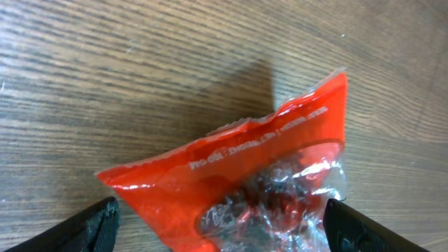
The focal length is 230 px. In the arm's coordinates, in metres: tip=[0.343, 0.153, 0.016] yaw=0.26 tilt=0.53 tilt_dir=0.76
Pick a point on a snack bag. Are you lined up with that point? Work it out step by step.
Snack bag: at (231, 194)
Going straight down, the gripper lands at: (221, 208)
Error right in the image ~ 0.002 m
Error up in the image ~ 0.009 m
Image right, in the arm's axes = (cos(yaw), sin(yaw)) = (cos(0.26), sin(0.26)) = (0.966, 0.257)
Image up, in the arm's axes = (-sin(yaw), cos(yaw)) = (-0.257, 0.966)
Move = error right * image right + error up * image up = 0.002 * (0.966, 0.257) + 0.009 * (-0.257, 0.966) = (0.000, 0.009) m
New position = tip + move = (0.343, 0.153) + (0.000, 0.009) = (0.343, 0.162) m
Length of the move = sqrt(0.000**2 + 0.009**2) = 0.009 m
Lined up (within 0.02 m)? 0.009 < 0.02, so yes
